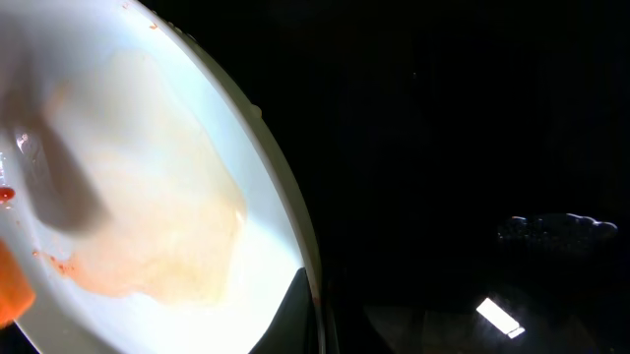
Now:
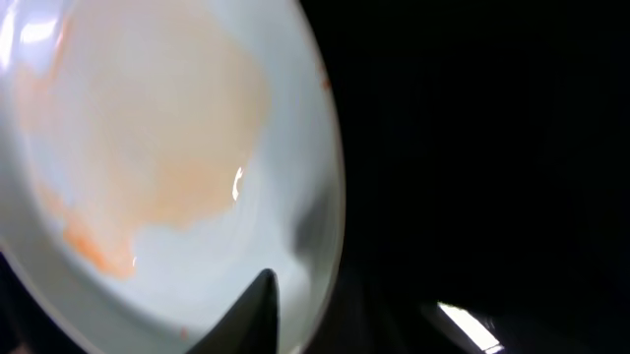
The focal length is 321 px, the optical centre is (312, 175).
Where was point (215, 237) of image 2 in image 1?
[167, 297]
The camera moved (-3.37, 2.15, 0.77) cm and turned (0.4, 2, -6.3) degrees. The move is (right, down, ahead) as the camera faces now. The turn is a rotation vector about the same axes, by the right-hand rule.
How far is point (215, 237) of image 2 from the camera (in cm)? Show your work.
Match in image 1: (167, 297)
Lens distortion: small
Without the rotation = (167, 297) rotated by (-0.4, -2, 6.3) degrees = (140, 284)
Parallax in x = 140 - 215 = -75 px
Pixels from centre = 140 - 312 = -172 px
Depth = (focal length × move right - pixels from centre × move ahead) / parallax = (321 × (-3.37) - (-172) × 0.77) / (-75) = (-1081.77 - (-132.44)) / (-75) = -949.33 / (-75) = 12.7 cm
